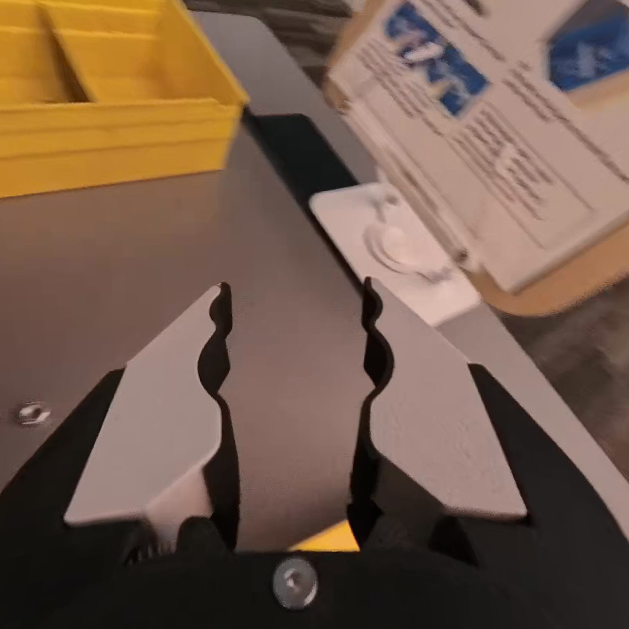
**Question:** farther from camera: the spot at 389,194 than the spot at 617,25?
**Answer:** yep

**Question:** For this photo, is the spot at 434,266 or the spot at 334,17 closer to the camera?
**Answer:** spot at 434,266

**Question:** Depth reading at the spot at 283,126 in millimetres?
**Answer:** 573

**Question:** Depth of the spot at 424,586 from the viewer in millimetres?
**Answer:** 50

